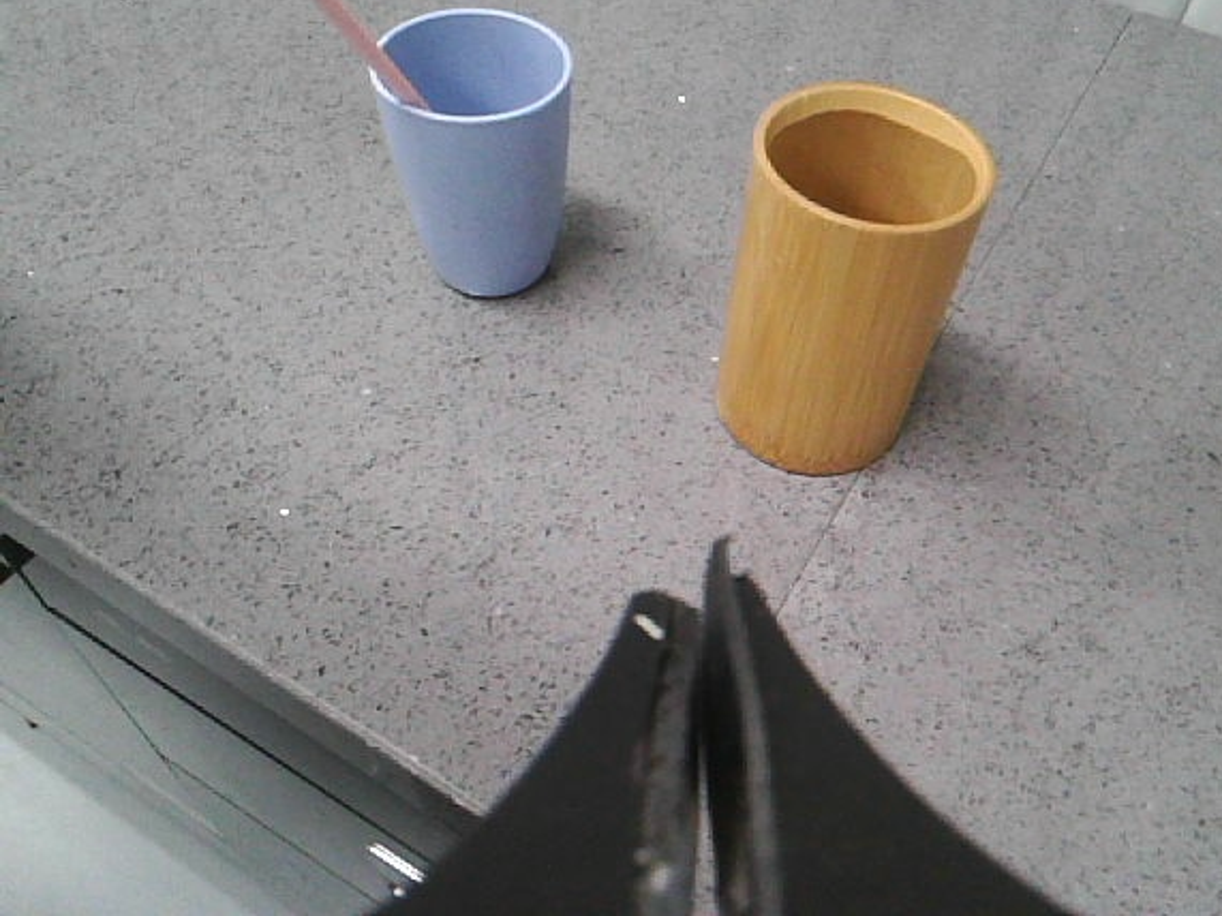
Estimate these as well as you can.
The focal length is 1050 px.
To reach the horizontal middle of the picture, the bamboo cylinder must slide left.
Since the bamboo cylinder won't move, the blue cup must go to the right in the image to meet it.
